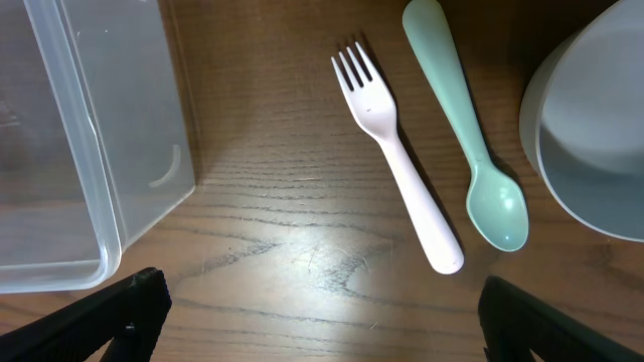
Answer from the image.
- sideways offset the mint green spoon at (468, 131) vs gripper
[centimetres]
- For the mint green spoon at (468, 131): 8.7 cm to the right.
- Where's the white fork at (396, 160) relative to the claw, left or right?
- Hmm, right.
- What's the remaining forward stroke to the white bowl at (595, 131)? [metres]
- I'd say 0.112 m.
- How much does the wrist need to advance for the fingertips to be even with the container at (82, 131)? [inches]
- Around 2.0 in to go.
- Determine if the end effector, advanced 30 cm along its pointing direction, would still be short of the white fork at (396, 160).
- no
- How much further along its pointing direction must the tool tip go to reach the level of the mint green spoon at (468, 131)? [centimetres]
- 11.5 cm forward.
